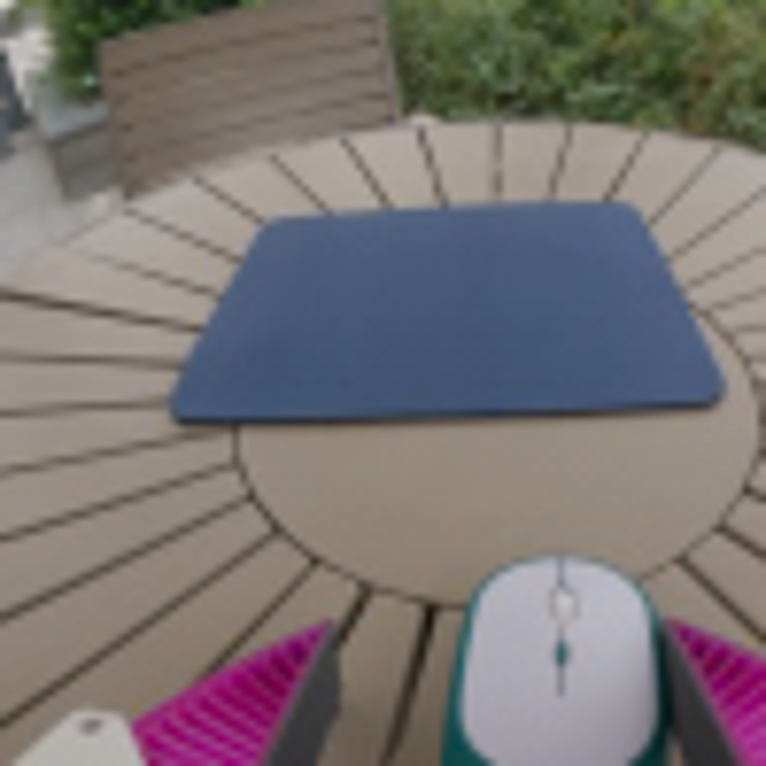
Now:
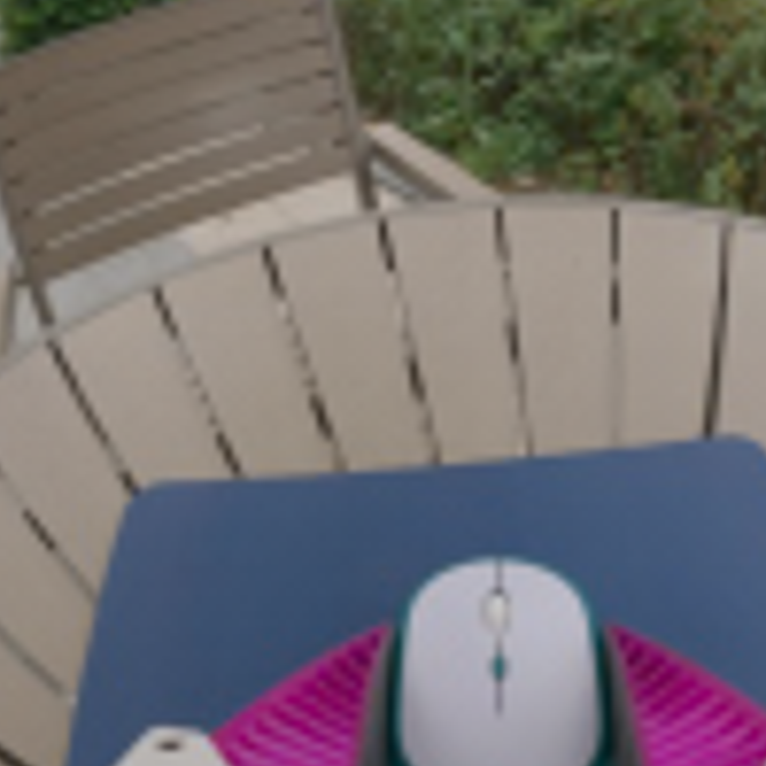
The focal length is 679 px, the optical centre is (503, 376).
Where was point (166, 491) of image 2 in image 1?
[283, 223]
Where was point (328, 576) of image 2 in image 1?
[378, 244]
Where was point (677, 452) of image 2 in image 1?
[581, 208]
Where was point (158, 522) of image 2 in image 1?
[278, 233]
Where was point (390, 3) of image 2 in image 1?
[426, 37]
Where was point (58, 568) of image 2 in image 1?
[206, 258]
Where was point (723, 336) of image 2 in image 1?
[625, 177]
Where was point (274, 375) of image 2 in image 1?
[350, 186]
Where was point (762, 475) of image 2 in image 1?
[630, 218]
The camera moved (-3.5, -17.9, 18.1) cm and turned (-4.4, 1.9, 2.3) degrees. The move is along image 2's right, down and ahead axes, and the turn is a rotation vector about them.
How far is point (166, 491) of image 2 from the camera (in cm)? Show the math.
Same point in image 1: (283, 223)
Lens distortion: too large to triangulate
Estimated depth: about 24.7 cm
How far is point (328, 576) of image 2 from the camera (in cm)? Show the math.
Same point in image 1: (378, 244)
Lens distortion: too large to triangulate
Estimated depth: about 22.0 cm
